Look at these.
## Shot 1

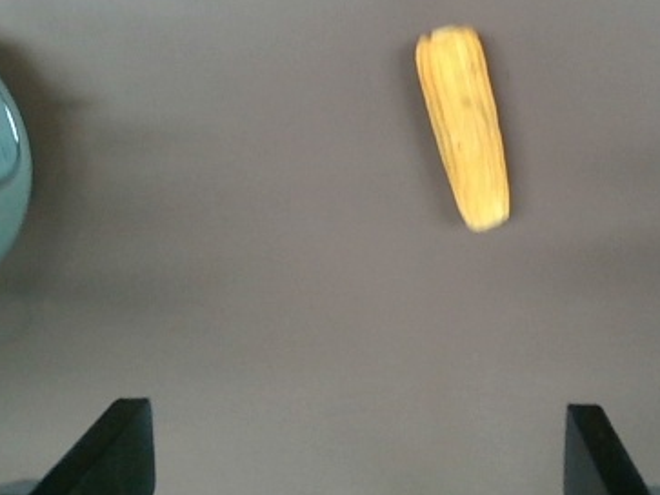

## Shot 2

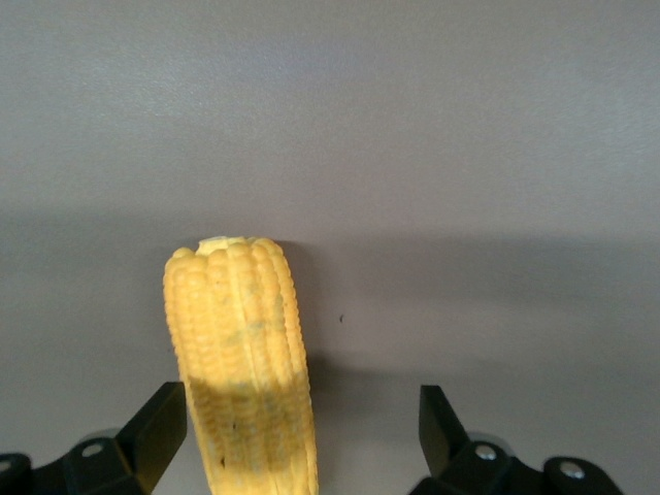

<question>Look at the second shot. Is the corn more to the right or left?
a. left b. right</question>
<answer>a. left</answer>
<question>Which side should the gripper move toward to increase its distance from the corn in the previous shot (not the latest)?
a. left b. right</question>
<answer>a. left</answer>
